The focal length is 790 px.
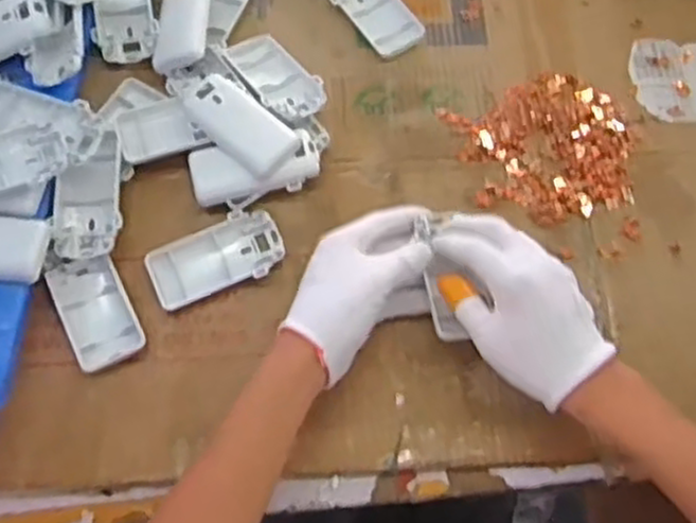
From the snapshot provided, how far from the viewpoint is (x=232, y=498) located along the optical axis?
0.48 metres

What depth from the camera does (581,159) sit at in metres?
0.61

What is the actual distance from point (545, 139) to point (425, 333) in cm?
18.5

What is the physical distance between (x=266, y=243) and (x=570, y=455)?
0.26 metres

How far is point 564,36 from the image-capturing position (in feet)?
2.15

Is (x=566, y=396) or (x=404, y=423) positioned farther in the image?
(x=404, y=423)

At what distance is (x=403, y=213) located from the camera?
22.53 inches

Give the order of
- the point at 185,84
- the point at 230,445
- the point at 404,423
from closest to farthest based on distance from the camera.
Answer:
the point at 230,445 < the point at 404,423 < the point at 185,84

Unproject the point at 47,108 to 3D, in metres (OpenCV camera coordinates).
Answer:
(-0.218, -0.111, 0.584)

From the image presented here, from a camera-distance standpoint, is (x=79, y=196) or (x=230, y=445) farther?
(x=79, y=196)

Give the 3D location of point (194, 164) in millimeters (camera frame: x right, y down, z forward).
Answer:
(-113, -72, 593)

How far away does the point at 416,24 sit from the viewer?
643mm

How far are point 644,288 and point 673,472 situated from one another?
0.506 feet

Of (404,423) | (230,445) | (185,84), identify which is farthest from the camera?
(185,84)

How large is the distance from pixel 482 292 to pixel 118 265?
0.849 ft

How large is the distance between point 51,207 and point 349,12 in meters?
0.28

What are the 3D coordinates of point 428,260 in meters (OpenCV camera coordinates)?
(0.057, -0.001, 0.554)

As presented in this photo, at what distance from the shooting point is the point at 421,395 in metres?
0.56

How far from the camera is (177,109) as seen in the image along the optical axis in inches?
23.64

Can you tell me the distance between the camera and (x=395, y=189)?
616 millimetres

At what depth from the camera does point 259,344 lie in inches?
22.71

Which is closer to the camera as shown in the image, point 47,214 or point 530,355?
point 530,355

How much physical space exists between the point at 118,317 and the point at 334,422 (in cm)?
16.6
